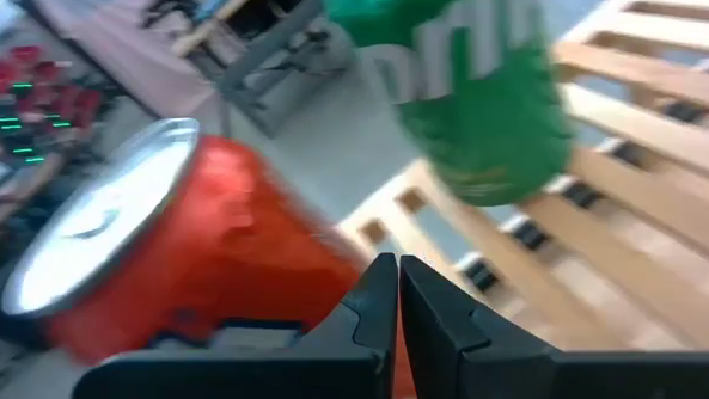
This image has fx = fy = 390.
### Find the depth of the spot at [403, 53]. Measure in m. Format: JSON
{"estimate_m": 0.12}

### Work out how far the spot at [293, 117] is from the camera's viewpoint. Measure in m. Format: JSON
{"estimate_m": 2.81}

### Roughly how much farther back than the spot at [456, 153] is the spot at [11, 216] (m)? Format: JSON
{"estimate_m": 2.70}

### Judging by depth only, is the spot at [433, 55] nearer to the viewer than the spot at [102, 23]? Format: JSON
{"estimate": true}

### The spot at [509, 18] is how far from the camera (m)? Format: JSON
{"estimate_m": 0.12}

